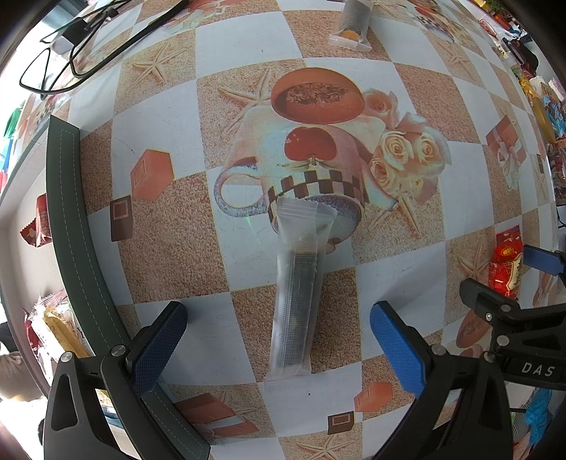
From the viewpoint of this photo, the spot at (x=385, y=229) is 10.5 centimeters away.
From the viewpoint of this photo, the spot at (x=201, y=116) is 10.0 centimeters away.
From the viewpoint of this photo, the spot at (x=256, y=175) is 10.3 centimeters away.
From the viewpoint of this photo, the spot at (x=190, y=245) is 10.6 centimeters away.
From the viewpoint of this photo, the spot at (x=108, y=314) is 9.9 centimeters away.
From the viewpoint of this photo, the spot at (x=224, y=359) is 11.1 centimeters away.
